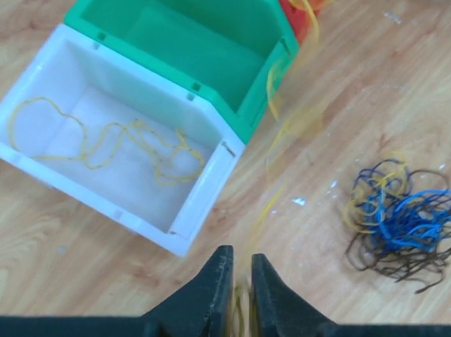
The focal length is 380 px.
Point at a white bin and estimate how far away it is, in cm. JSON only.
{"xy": [102, 89], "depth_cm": 37.5}
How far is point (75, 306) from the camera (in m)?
0.344
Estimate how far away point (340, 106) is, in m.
0.414
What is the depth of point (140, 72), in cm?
31.2
